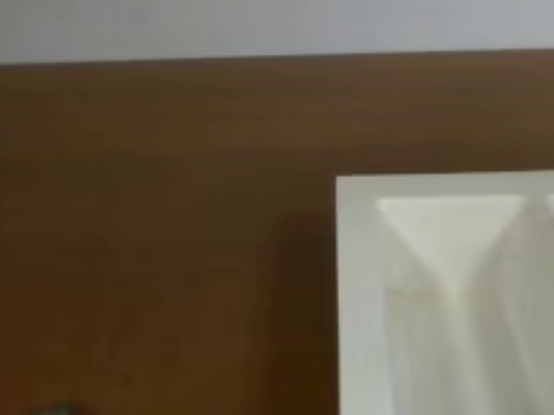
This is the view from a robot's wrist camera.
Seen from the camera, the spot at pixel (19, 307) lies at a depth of 38.1 cm.
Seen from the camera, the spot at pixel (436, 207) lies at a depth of 33.7 cm.
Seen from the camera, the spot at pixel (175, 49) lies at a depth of 60.5 cm.
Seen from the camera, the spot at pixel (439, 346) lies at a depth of 33.8 cm.
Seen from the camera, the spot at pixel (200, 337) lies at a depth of 35.3 cm.
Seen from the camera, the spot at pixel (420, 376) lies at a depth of 32.4 cm.
